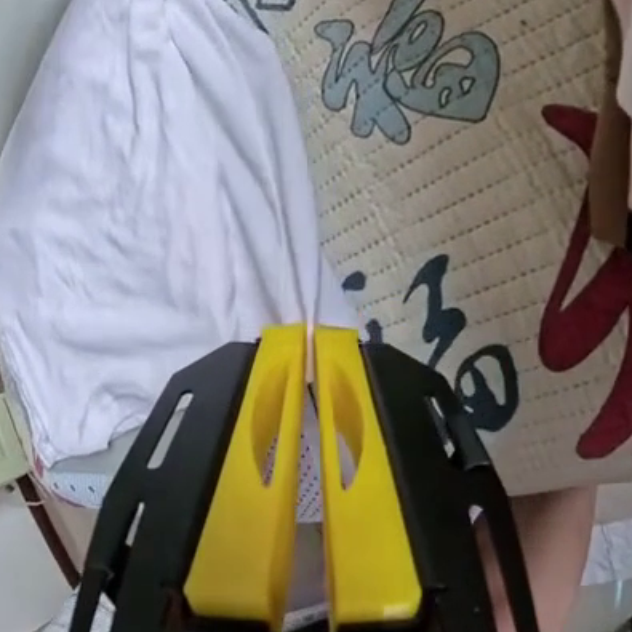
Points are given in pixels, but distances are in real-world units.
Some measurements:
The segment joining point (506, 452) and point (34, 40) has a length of 25 inches.
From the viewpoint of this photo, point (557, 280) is 9 inches away.
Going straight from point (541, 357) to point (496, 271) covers 2 inches.
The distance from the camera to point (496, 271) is 9 inches.
